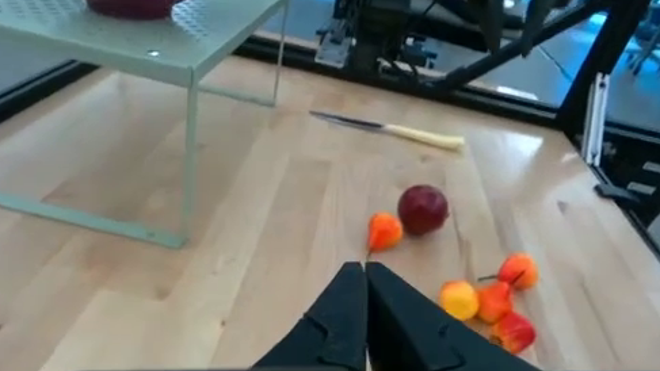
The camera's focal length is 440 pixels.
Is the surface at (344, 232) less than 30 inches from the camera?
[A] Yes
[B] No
[A]
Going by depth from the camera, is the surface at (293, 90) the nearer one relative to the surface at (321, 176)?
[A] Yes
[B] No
[B]
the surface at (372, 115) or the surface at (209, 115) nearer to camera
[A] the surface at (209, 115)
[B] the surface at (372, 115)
[A]
